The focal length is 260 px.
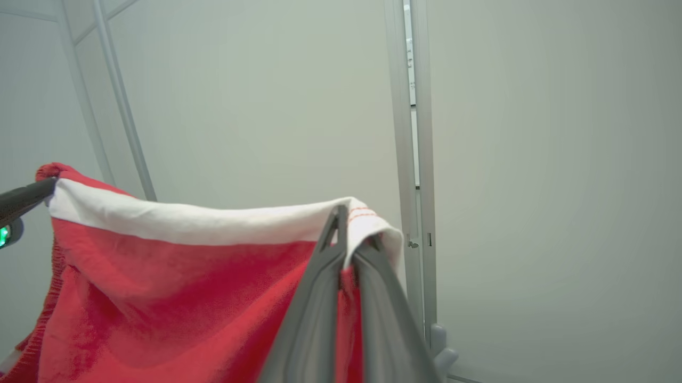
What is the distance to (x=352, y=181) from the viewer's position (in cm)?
64.8

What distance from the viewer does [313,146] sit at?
0.67 metres

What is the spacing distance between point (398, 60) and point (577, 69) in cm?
31.6

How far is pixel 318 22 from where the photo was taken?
1.951 feet

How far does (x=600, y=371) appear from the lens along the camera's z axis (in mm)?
518

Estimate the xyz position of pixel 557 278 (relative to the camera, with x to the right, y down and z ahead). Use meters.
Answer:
(0.443, 0.178, 0.516)

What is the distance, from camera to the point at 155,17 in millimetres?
794

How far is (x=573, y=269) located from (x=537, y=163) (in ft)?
0.74

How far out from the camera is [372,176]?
62.4 cm

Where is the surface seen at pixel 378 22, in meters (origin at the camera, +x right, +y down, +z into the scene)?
(0.083, -0.357, 0.543)

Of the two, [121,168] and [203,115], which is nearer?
[203,115]

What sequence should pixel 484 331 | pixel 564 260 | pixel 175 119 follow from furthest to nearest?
pixel 175 119
pixel 484 331
pixel 564 260

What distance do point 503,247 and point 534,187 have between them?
0.455 feet

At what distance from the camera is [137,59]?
34.34 inches

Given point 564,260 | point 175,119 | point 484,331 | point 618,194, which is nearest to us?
point 618,194

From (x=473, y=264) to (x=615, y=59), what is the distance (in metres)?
0.45

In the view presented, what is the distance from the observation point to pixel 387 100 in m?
0.57

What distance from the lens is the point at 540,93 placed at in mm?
462

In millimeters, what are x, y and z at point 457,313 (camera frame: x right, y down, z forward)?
(286, 297, 624)

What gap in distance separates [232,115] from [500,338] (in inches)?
35.53

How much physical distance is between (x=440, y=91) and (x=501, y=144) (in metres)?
0.16

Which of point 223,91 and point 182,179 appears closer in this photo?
point 223,91

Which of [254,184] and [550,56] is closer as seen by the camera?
[550,56]
